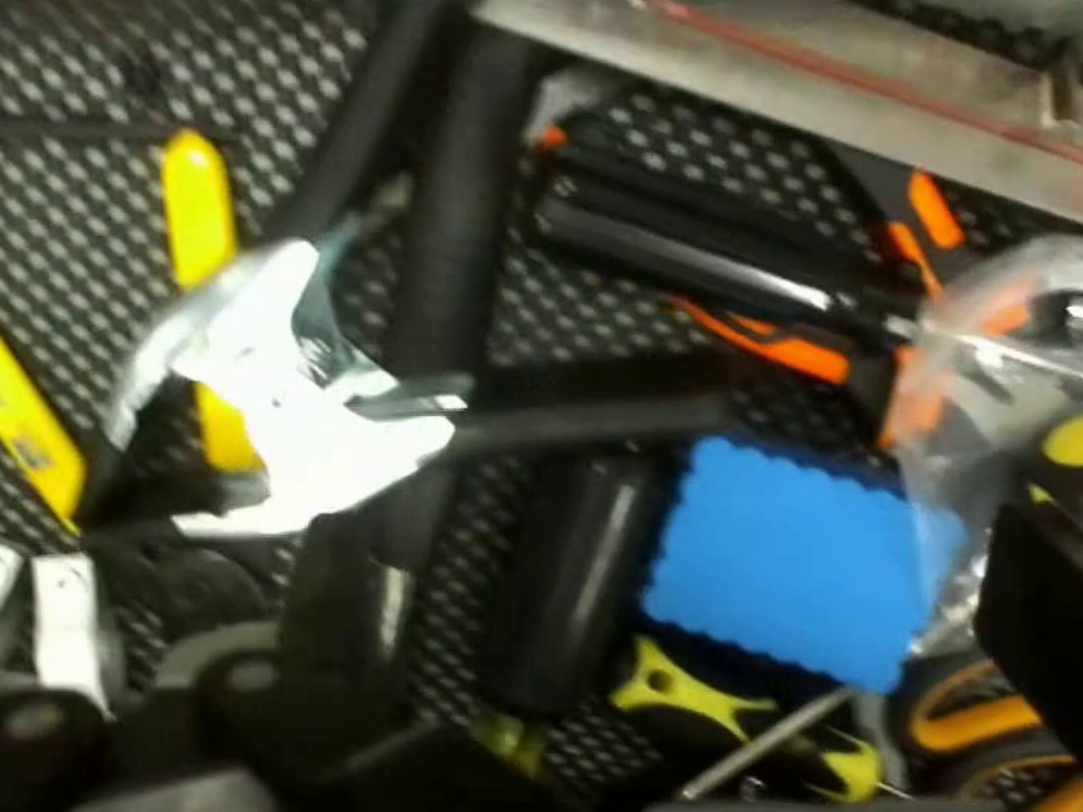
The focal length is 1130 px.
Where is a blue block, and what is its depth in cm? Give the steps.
Location: (789, 578)
Opposite edges: (669, 519), (931, 607)
Span in the image = sqrt((931 - 669)^2 + (607 - 519)^2) = 276 px
True span ≈ 6.3 cm
Distance from the camera = focal length * true span / span in the image = 1130 * 6.3 / 276 = 25.8 cm
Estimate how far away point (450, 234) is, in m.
0.232
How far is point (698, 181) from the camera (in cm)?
24.2
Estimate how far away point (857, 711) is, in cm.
28.1
